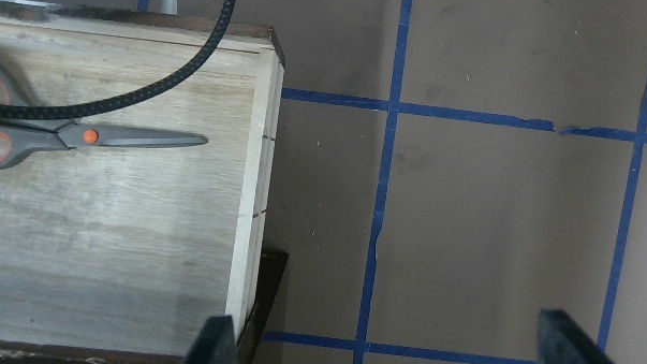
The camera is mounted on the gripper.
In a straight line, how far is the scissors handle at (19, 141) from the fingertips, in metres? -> Around 0.32 metres.
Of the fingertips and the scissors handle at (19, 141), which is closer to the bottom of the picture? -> The fingertips.
